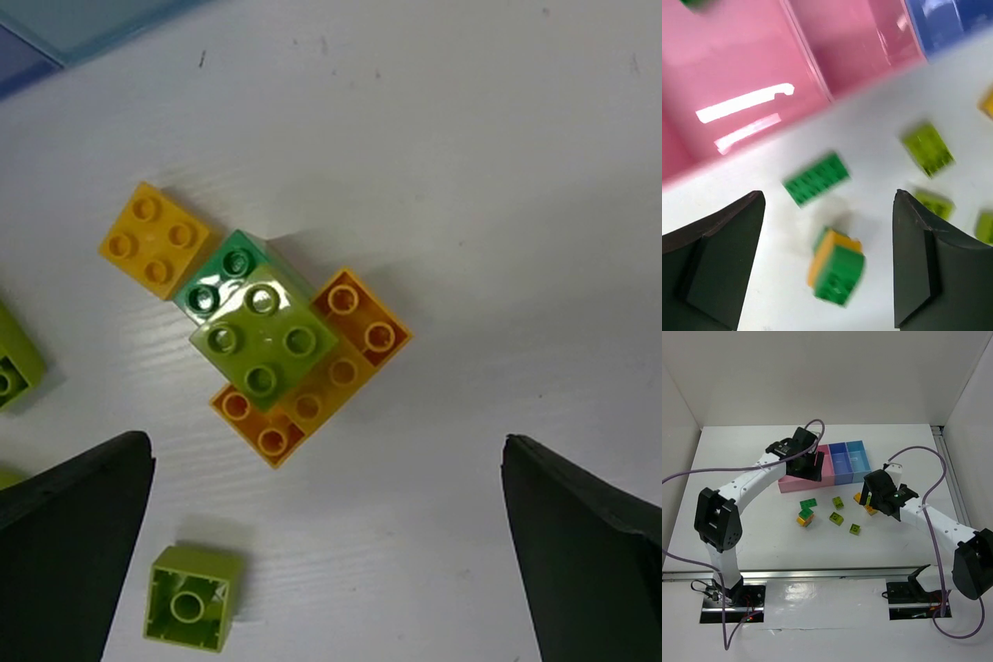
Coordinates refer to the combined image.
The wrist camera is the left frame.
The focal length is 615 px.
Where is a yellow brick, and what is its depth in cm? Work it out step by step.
Location: (155, 238)
Edges: (133, 277), (183, 208)
Size in the image = sqrt((183 - 133)^2 + (277 - 208)^2) = 85 px
Actual size: about 3.2 cm
Depth = focal length * actual size / size in the image = 615 * 3.2 / 85 = 23.2 cm
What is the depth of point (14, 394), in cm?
23.6
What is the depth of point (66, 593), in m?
0.107
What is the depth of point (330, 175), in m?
0.233
